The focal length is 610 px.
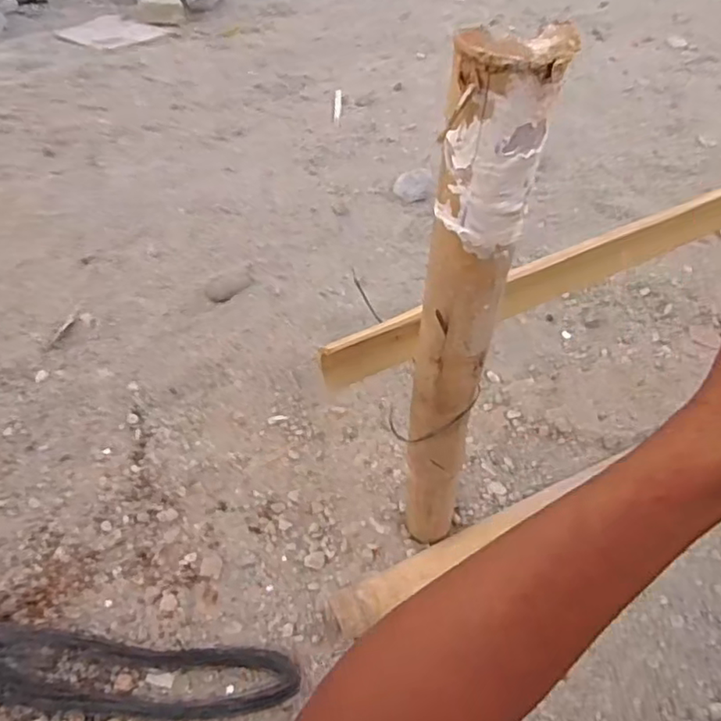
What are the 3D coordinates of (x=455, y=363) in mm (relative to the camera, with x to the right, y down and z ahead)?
(74, 3, 482)

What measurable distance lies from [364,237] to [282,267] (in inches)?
6.91

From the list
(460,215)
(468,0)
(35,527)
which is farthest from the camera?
(468,0)

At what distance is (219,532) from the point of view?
75.3cm

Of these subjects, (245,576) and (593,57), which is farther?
(593,57)

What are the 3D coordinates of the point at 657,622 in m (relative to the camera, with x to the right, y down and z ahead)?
(0.329, 0.293, 0.688)

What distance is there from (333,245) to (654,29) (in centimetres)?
158.4

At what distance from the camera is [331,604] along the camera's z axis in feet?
2.271

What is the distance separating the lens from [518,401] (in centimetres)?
88.0

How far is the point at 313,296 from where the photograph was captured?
0.970 metres

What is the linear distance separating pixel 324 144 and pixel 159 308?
59.7 centimetres

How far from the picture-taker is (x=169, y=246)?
105.6 cm

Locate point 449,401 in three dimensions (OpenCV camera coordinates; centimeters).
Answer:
(7.4, 3.5, 51.8)

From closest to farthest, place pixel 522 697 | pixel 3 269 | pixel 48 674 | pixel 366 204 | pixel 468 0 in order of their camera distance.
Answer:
pixel 522 697, pixel 48 674, pixel 3 269, pixel 366 204, pixel 468 0

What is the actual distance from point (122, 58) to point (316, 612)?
67.69 inches

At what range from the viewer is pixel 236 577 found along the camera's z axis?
27.83 inches

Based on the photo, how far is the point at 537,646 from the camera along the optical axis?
24.4 cm

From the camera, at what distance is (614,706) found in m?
0.634

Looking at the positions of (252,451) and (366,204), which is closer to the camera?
(252,451)

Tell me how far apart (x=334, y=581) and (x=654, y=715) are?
1.177 feet

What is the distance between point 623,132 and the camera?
1486 millimetres

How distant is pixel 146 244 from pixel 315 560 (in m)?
0.636

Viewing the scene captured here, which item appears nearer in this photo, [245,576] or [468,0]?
[245,576]
